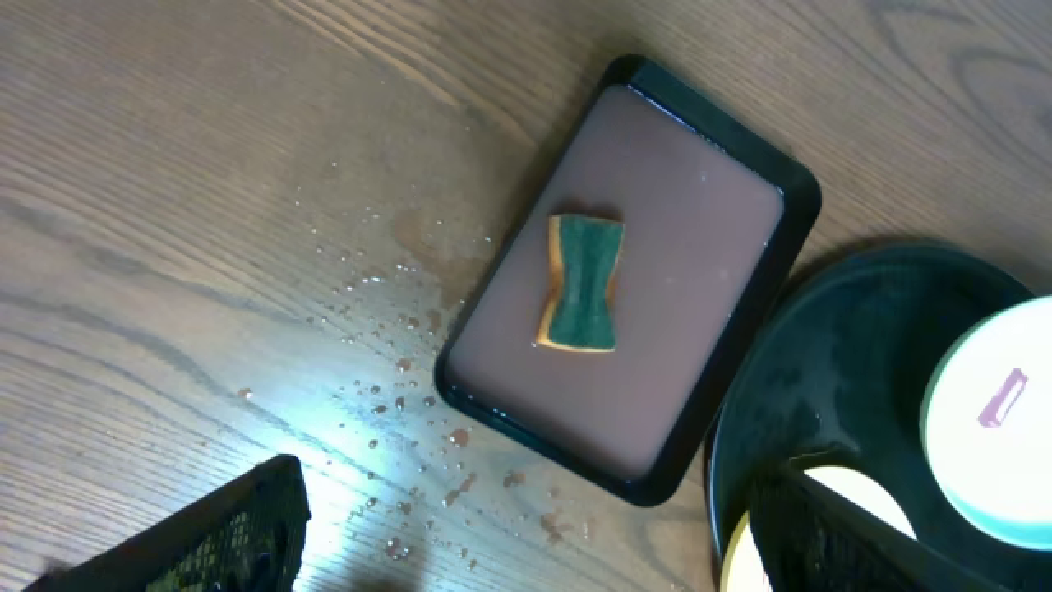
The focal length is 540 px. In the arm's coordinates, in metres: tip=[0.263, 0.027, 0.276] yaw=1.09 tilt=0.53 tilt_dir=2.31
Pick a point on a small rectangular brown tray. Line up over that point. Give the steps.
Small rectangular brown tray: pixel (659, 247)
Where the gripper would land: (448, 359)
Gap right in the image ≈ 0.157 m
Gap up in the image ≈ 0.084 m
Image right, in the arm's axes = (cos(yaw), sin(yaw)) = (cos(1.09), sin(1.09)) = (0.462, 0.887)
Image up, in the arm's axes = (-sin(yaw), cos(yaw)) = (-0.887, 0.462)
Move = gap right · image right + gap up · image up = 0.157 · (0.462, 0.887) + 0.084 · (-0.887, 0.462) = (-0.002, 0.178) m
Target = tip + move = (0.263, 0.027) + (-0.002, 0.178) = (0.261, 0.205) m
Distance to move = √((-0.002)² + 0.178²) = 0.178 m
Lined up before the move (within 0.02 m)? 0.178 ≥ 0.02, so no
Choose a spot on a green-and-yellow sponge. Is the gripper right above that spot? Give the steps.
Green-and-yellow sponge: pixel (579, 283)
Where the gripper would land: (448, 359)
Gap right in the image ≈ 0.088 m
Gap up in the image ≈ 0.054 m
Image right, in the arm's axes = (cos(yaw), sin(yaw)) = (cos(1.09), sin(1.09)) = (0.462, 0.887)
Image up, in the arm's axes = (-sin(yaw), cos(yaw)) = (-0.887, 0.462)
Move = gap right · image right + gap up · image up = 0.088 · (0.462, 0.887) + 0.054 · (-0.887, 0.462) = (-0.007, 0.103) m
Target = tip + move = (0.263, 0.027) + (-0.007, 0.103) = (0.256, 0.130) m
Distance to move = √((-0.007)² + 0.103²) = 0.103 m
Lined up (within 0.02 m)? 0.103 ≥ 0.02, so no
